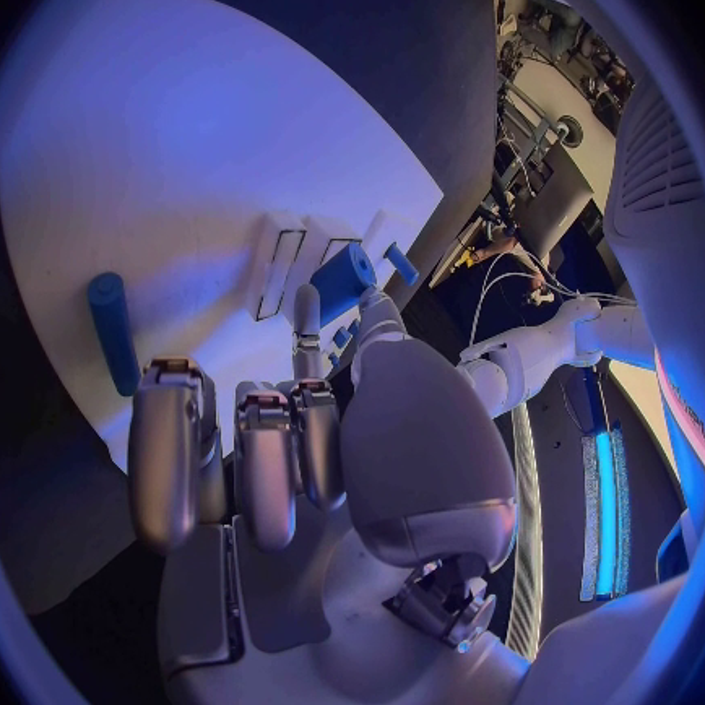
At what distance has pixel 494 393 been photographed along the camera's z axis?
0.302m

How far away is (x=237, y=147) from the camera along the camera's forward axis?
0.203ft

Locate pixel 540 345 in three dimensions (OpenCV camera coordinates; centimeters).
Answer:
(34.3, -1.3, 31.3)

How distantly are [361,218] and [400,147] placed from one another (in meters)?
0.054

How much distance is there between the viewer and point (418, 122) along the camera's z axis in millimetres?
126

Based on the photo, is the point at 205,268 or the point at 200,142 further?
the point at 205,268

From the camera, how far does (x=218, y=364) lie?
14.3cm

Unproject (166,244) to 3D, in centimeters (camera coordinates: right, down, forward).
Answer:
(-7.3, -3.5, 6.3)

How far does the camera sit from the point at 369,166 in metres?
0.125

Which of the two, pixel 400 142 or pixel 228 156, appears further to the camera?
pixel 400 142

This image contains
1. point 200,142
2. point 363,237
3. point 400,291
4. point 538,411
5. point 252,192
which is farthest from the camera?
point 538,411

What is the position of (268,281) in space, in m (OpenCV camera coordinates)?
(-0.047, -0.032, 0.115)

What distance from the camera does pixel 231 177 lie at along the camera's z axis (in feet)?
0.225

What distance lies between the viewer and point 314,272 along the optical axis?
0.133 m

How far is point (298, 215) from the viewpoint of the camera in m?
0.112

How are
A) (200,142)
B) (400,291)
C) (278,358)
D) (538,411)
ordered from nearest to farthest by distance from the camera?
(200,142) → (278,358) → (400,291) → (538,411)

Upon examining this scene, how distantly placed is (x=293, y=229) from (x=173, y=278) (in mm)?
61

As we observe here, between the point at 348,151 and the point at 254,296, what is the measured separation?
8.7cm

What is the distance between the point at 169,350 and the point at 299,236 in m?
0.088

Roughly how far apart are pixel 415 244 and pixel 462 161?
0.131m

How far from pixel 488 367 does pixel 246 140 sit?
36.6 cm

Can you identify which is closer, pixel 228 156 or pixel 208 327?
pixel 228 156

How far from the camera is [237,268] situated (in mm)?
104
